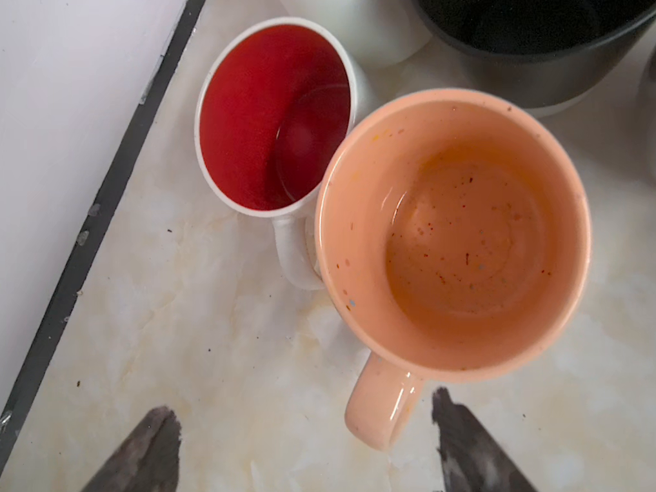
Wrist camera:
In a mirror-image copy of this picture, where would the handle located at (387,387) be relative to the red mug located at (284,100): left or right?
left

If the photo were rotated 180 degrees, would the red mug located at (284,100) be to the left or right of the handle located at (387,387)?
right

